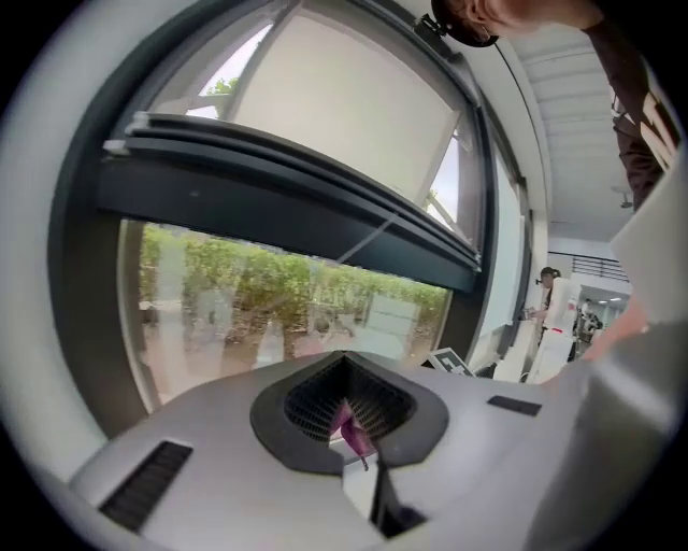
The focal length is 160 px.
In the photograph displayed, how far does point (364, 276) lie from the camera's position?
1.187 ft

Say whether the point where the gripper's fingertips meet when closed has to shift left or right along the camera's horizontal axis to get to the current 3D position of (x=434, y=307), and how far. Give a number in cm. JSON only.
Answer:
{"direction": "right", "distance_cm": 30.8}

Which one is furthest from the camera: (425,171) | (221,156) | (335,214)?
(425,171)

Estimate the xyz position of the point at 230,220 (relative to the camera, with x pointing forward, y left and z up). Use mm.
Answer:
(154, 125, 60)

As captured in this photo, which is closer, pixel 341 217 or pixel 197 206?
pixel 197 206

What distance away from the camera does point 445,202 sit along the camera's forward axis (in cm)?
55.7

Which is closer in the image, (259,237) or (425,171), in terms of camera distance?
(259,237)

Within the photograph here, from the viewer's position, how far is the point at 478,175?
1.326 ft

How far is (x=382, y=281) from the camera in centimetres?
38.7

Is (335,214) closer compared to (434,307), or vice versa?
(335,214)

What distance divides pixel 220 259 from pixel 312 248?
0.544 feet

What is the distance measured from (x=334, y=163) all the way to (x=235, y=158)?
0.118 metres

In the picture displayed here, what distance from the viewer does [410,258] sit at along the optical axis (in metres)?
0.287

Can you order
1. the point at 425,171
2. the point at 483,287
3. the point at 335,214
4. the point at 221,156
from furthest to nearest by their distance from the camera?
the point at 425,171
the point at 483,287
the point at 335,214
the point at 221,156

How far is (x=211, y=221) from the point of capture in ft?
0.474

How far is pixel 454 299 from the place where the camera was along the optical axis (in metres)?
0.508

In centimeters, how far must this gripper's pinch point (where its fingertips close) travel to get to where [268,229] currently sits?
15.6

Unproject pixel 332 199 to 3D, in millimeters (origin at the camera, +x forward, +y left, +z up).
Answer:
(193, 13, 94)

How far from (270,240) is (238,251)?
0.362ft

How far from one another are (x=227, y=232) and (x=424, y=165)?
0.734m

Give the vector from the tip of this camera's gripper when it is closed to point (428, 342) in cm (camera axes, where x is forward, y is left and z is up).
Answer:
(43.1, -31.1, -20.5)

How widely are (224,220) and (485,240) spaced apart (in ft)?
2.108

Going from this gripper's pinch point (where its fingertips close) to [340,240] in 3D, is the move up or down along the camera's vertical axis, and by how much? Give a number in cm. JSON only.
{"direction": "up", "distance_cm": 9.9}

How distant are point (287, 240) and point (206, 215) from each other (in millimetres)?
97

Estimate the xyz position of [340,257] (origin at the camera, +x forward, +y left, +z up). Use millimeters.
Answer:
(224, 4, 23)

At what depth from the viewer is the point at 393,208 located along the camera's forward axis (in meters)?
0.232

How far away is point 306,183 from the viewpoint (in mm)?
170
